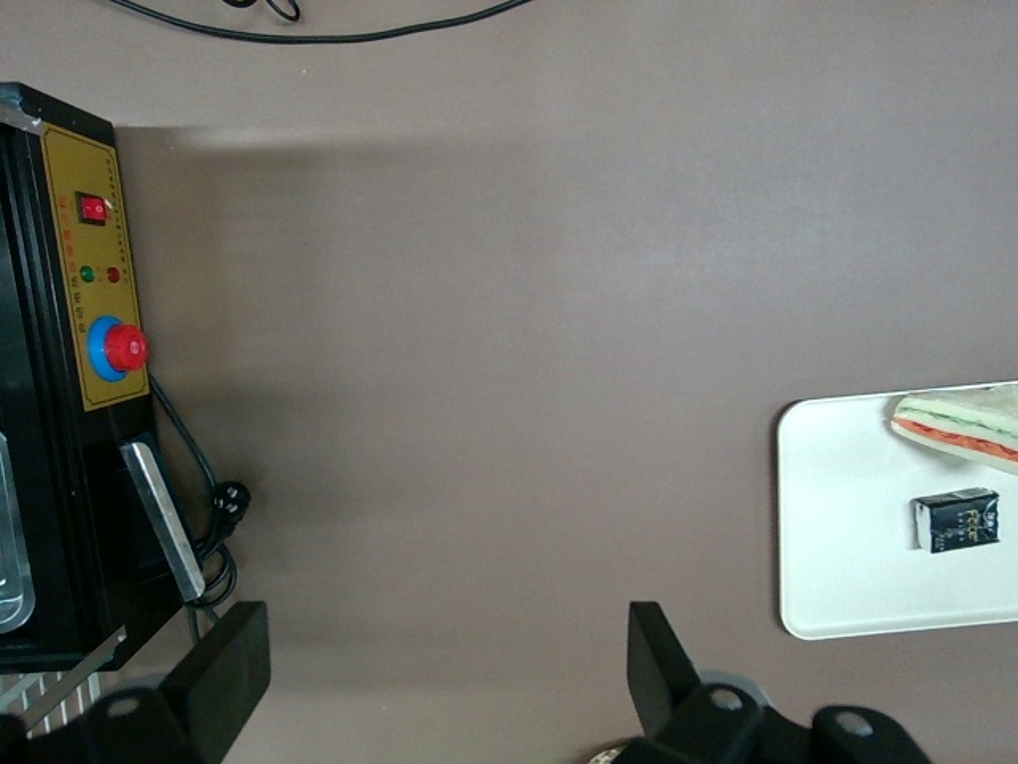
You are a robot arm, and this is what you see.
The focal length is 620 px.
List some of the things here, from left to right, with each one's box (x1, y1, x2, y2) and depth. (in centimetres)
white rectangular tray: [778, 392, 1018, 640], 61.9 cm
sandwich: [891, 384, 1018, 474], 51.5 cm
small black box: [913, 487, 999, 554], 58.5 cm

